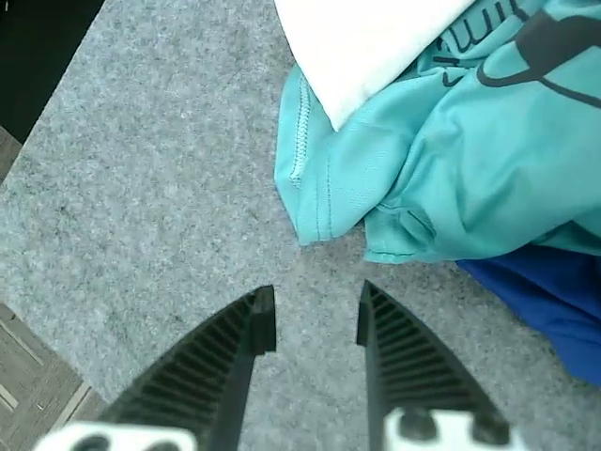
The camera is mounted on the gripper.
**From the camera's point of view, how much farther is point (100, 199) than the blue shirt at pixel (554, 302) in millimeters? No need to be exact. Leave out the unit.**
74

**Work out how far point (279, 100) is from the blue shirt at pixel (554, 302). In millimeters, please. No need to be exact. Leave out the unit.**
179

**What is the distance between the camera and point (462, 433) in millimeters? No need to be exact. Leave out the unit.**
75

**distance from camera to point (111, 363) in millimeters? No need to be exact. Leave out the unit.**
276

